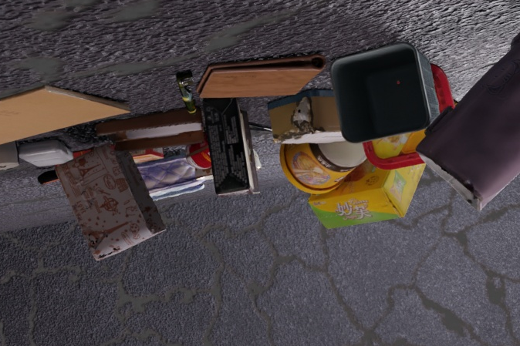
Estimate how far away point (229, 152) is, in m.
0.84
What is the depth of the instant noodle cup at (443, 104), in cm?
86.6
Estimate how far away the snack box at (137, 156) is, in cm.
109.0
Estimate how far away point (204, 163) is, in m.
1.17
